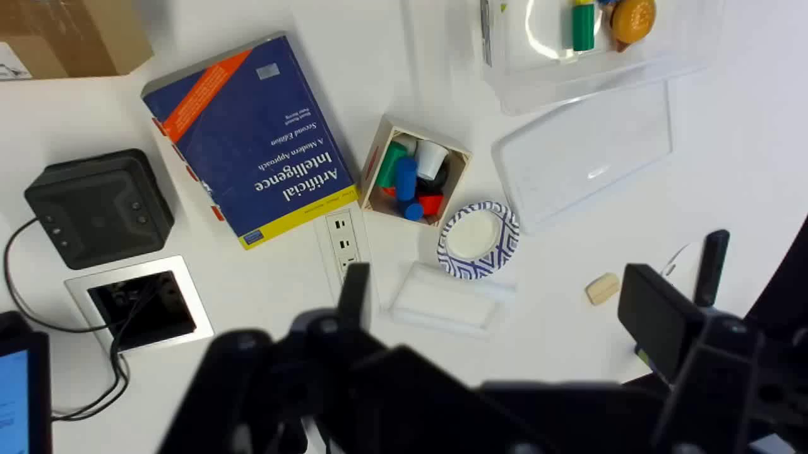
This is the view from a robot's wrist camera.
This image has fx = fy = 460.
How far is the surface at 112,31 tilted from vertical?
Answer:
11 deg
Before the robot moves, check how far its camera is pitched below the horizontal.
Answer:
58 deg
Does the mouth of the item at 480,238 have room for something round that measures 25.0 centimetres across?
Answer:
nope
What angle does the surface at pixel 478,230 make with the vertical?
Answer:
89 deg
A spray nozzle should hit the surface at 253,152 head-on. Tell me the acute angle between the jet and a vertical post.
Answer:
1 deg
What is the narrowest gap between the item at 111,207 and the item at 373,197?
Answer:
25.5 centimetres
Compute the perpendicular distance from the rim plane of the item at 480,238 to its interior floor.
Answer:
3.0 centimetres
